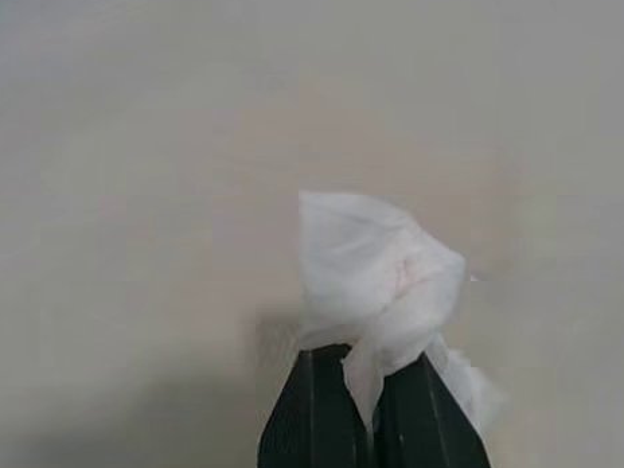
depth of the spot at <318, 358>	8 cm
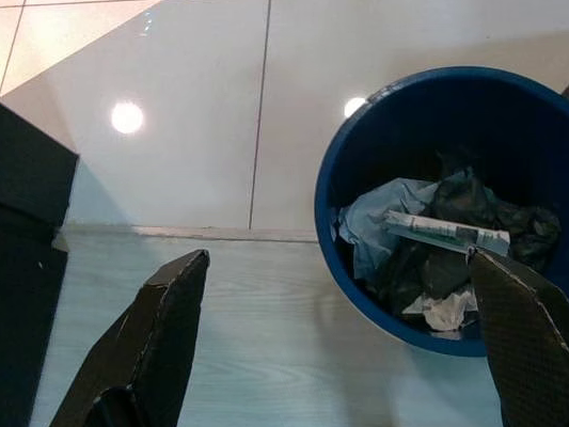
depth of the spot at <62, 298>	77 cm
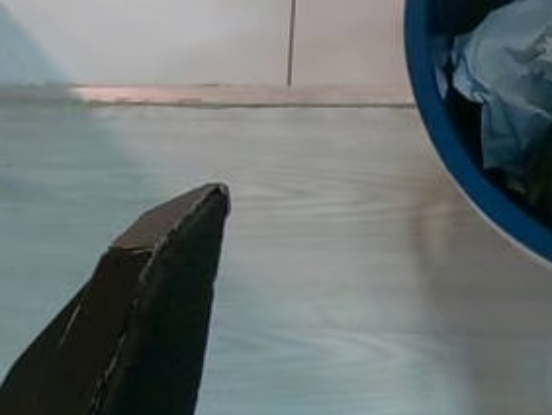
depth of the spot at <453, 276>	68 cm
